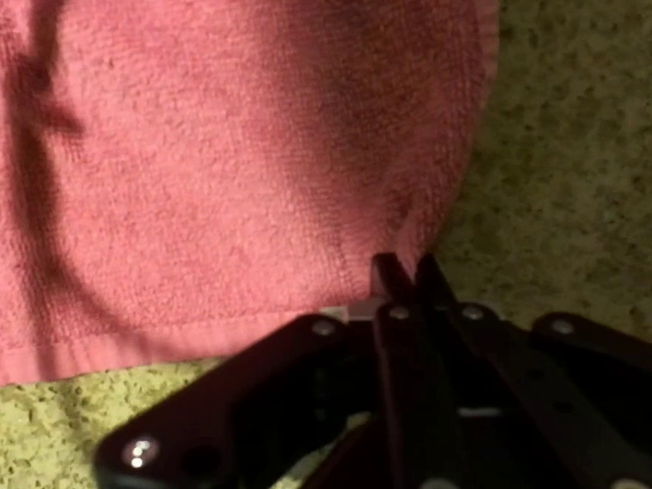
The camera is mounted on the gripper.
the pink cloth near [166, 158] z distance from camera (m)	0.171
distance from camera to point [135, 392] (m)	0.181
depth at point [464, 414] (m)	0.099
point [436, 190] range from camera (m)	0.167
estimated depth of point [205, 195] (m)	0.173
